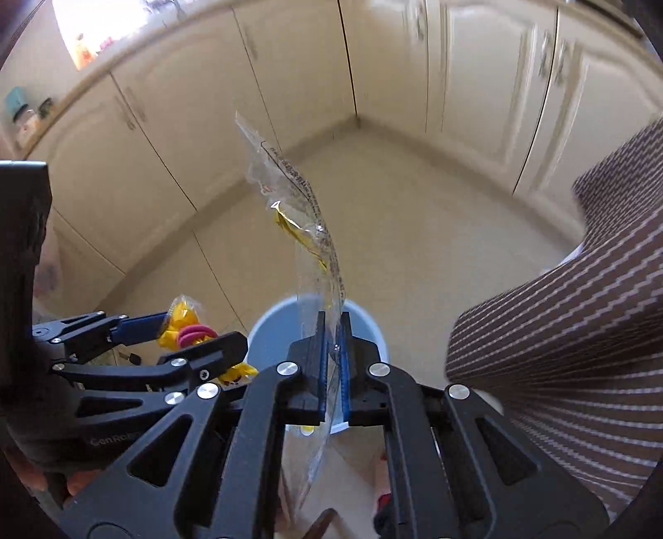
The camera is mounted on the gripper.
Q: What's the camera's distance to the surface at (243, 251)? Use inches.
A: 34.7 inches
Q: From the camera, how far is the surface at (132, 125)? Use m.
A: 0.534 meters
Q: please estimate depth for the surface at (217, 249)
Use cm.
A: 91.0 centimeters
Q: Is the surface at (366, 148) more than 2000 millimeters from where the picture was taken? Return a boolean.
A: false
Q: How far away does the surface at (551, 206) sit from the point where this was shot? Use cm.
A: 59.3 centimeters
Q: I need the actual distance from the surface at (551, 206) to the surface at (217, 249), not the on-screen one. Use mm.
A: 1198 millimeters
